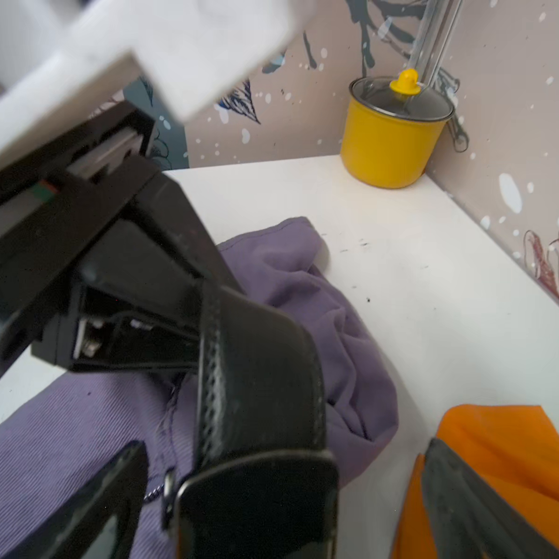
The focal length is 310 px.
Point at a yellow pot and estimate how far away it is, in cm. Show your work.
Position in the image: (394, 123)
Endpoints: (349, 106), (433, 148)
Span in the image = sqrt((433 - 349)**2 + (148 - 106)**2) = 94 px
Real span ~ 15.3 cm
Depth = focal length * real span / span in the image = 310 * 15.3 / 94 = 50.5 cm
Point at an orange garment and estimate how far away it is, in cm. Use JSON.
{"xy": [509, 443], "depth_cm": 28.3}
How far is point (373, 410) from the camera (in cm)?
25.4
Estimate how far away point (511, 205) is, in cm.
51.4
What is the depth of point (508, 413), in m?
0.319
